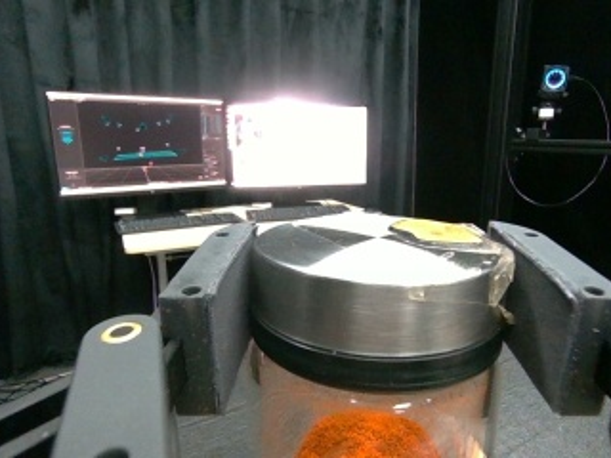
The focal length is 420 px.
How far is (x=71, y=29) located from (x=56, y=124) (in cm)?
47.0

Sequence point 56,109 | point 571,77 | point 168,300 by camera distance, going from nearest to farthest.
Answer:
point 168,300 → point 571,77 → point 56,109

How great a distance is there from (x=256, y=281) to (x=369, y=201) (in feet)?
6.611

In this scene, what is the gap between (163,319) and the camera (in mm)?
74

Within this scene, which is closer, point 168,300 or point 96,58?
point 168,300

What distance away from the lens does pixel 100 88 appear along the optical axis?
5.475ft

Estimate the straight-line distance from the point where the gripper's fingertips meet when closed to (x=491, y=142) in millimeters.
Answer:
1271

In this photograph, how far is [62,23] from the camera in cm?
156.1

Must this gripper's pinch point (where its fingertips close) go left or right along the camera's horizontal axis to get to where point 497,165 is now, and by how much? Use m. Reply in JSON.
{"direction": "right", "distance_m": 0.568}

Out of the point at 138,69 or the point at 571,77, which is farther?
the point at 138,69

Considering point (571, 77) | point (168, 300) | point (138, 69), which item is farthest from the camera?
point (138, 69)

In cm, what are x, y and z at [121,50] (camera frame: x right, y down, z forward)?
(-70.7, -68.8, 163.6)

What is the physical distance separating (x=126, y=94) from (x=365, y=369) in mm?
1587

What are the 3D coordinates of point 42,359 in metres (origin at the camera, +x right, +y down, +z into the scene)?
(-1.038, 0.519, 1.698)

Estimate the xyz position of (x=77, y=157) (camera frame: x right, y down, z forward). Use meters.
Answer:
(-0.754, -0.237, 1.417)

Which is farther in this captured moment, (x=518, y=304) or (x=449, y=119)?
(x=449, y=119)

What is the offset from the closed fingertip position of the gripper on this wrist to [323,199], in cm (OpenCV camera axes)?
(7.0, -14.3, 179.2)

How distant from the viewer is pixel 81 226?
1665 mm

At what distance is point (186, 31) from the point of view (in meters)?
1.708

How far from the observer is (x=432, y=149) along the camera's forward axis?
1.344 metres

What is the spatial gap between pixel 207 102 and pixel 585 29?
1.223 m

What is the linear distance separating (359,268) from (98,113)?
1.559m

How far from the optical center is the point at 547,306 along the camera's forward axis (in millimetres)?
75

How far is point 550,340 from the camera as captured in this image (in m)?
0.074

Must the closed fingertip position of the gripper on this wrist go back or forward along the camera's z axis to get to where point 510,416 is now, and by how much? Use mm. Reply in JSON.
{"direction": "forward", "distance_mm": 73}

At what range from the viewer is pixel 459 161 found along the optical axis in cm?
131.3

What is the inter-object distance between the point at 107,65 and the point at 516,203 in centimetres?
159.3
